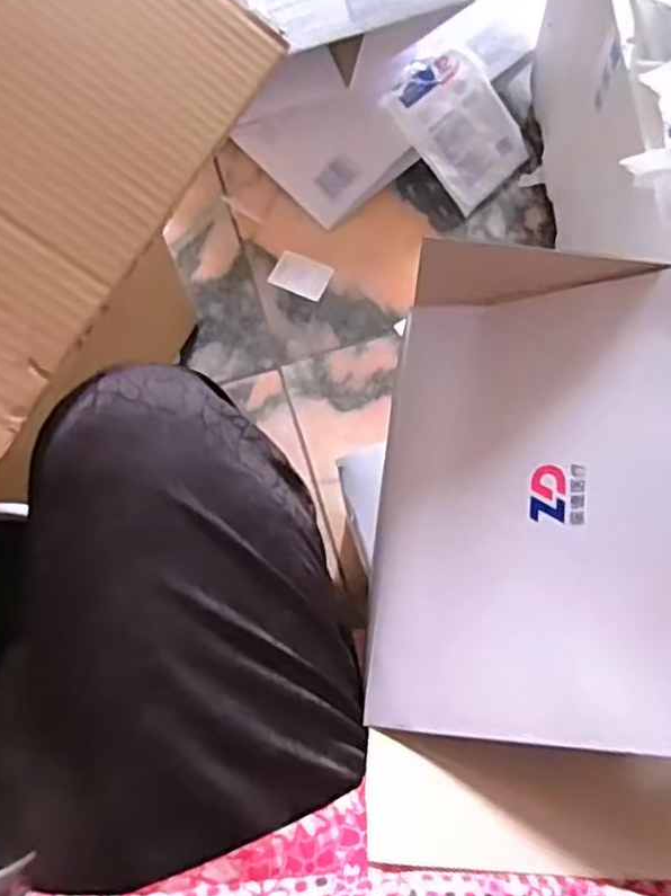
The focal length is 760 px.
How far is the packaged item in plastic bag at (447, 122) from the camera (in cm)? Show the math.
Edges: (412, 60), (502, 185)
Actual size: about 18.7 cm
Apparent size = sqrt((502 - 412)^2 + (185 - 60)^2) = 154 px
Depth = focal length * actual size / apparent size = 760 * 18.7 / 154 = 92.3 cm
